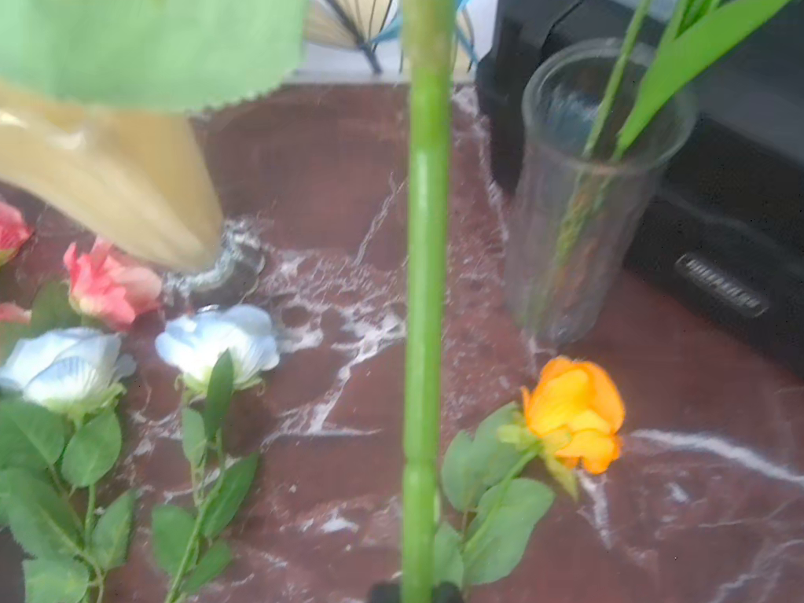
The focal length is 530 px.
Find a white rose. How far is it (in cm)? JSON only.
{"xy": [236, 331], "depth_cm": 38.6}
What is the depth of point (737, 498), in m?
0.359
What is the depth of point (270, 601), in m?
0.361
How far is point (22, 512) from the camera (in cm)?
34.1
